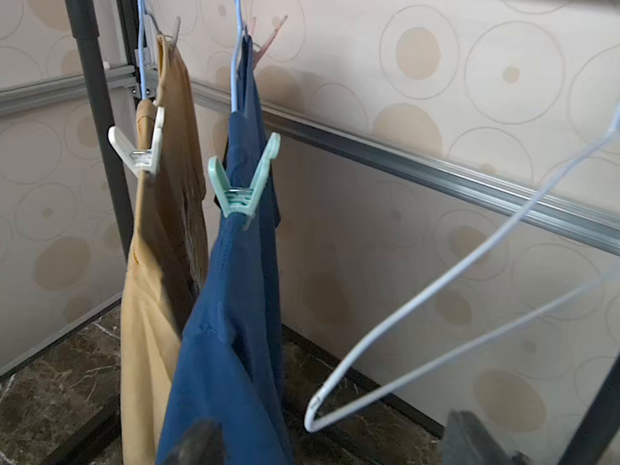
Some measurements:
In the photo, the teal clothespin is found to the left of the gripper.
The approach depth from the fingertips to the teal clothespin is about 165 millimeters.
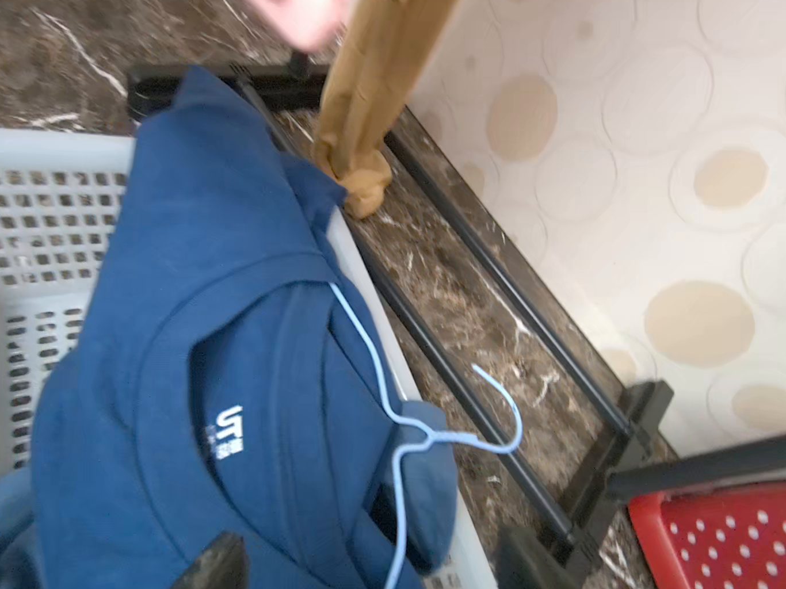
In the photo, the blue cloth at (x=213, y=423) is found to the left of the gripper.
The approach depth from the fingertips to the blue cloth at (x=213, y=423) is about 82 millimeters.
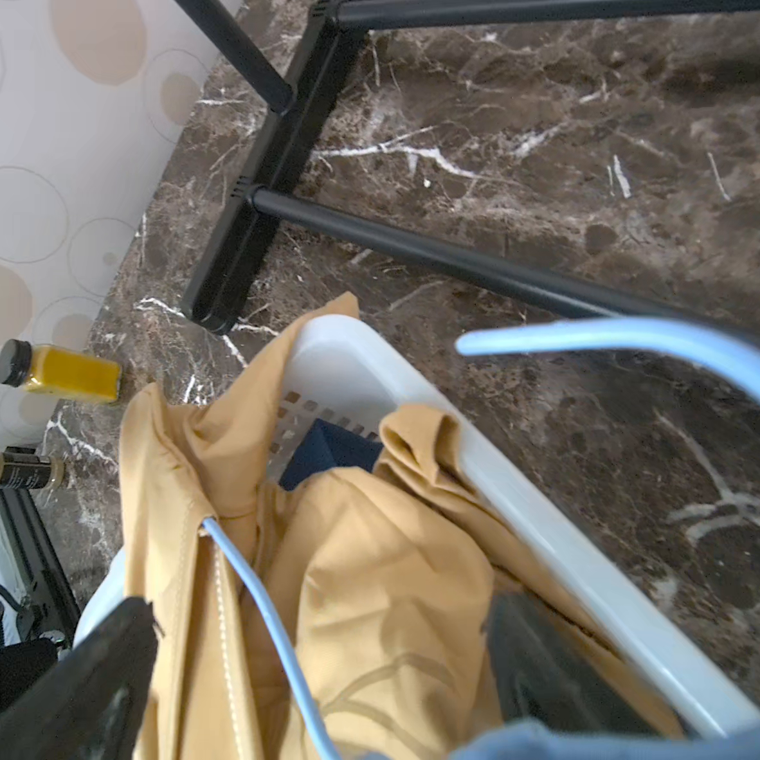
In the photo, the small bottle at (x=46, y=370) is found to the left of the gripper.
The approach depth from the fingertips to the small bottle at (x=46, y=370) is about 313 millimeters.
